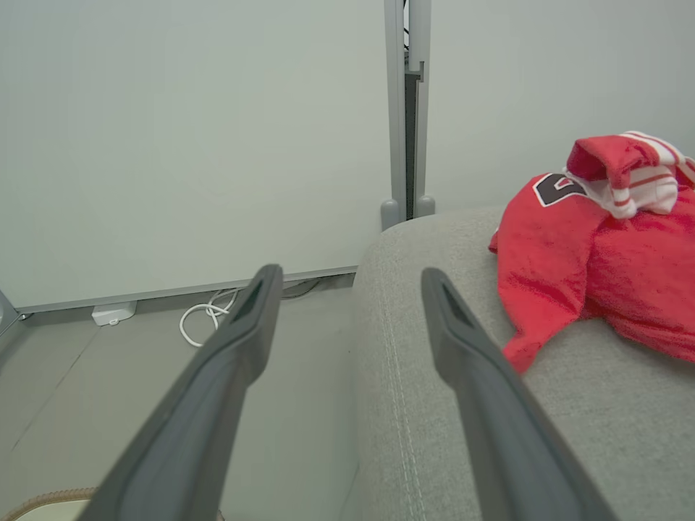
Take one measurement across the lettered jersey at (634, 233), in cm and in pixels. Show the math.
Physical span ≈ 14.6 cm
Edges: (634, 132), (636, 340)
Span in the image = √((636 − 634)² + (340 − 132)²) = 208 px
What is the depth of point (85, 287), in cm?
82.5
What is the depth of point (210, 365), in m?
0.07
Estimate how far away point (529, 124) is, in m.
0.68
